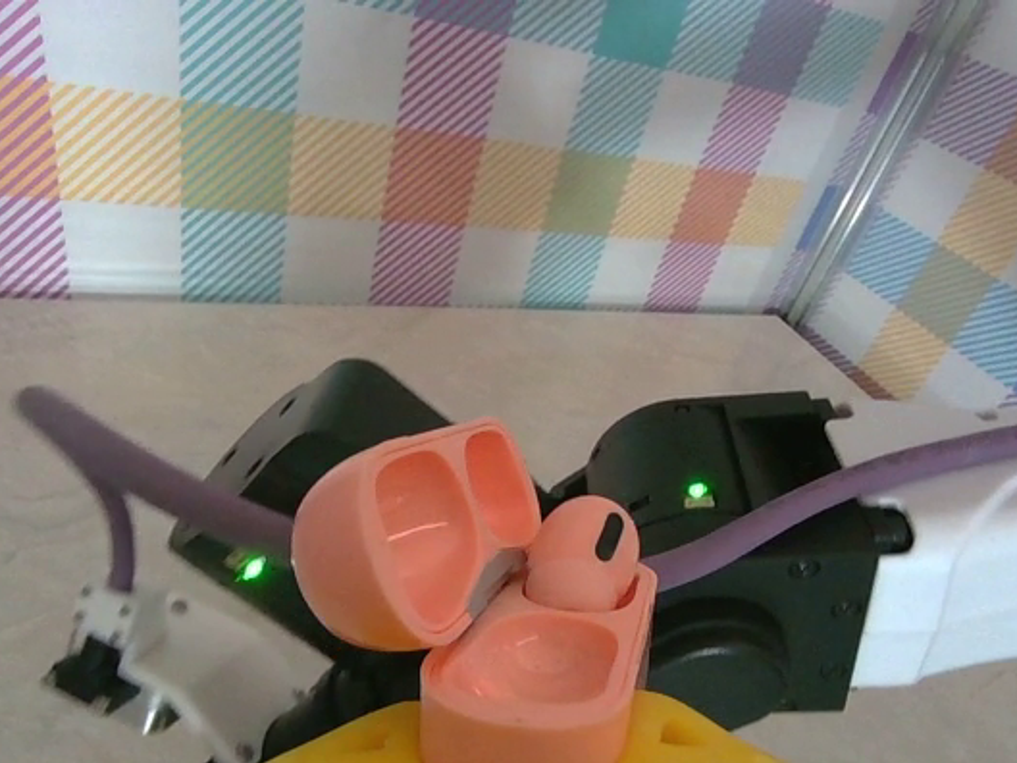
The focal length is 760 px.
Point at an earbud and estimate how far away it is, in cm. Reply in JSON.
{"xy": [584, 553], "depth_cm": 9.9}
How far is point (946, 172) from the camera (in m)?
0.87
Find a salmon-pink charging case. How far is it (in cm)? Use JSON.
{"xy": [413, 530], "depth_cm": 8.8}
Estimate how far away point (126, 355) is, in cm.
58.5
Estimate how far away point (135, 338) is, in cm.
60.5
